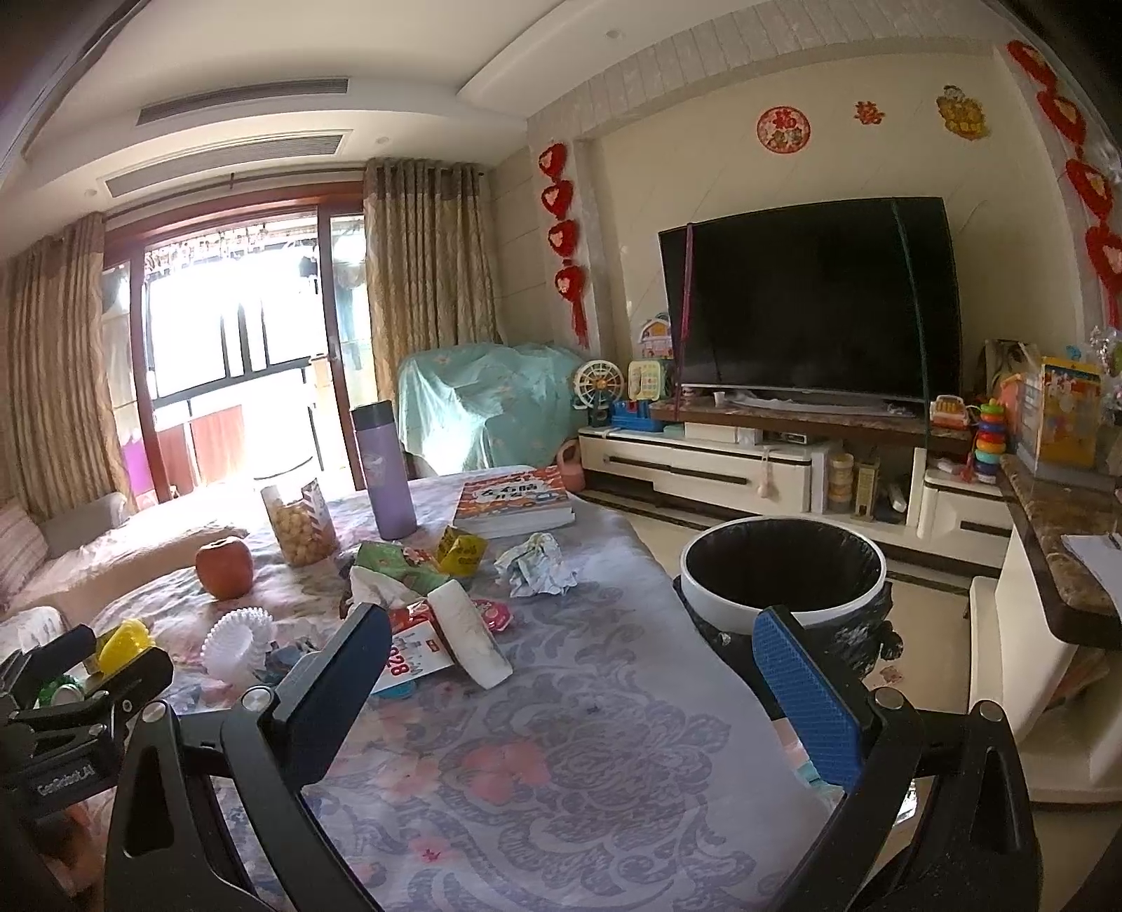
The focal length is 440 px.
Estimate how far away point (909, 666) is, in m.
0.696
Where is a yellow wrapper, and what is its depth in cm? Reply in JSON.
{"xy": [457, 552], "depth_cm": 44.1}
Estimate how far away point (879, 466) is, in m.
1.182
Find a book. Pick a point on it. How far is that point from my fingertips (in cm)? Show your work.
Where the fingertips would meet: at (573, 602), depth ~ 12.9 cm
Book: at (519, 501), depth ~ 58.9 cm
Forward = object depth - fingertip depth = 58.9 - 12.9 = 46.0 cm
Right of the fingertips ~ -6.9 cm
Down from the fingertips ~ -1.0 cm
Total distance = sqrt(forward**2 + right**2 + down**2) = sqrt(46.0**2 + (-6.9)**2 + (-1.0)**2) = 46.5 cm
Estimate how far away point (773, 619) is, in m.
0.096
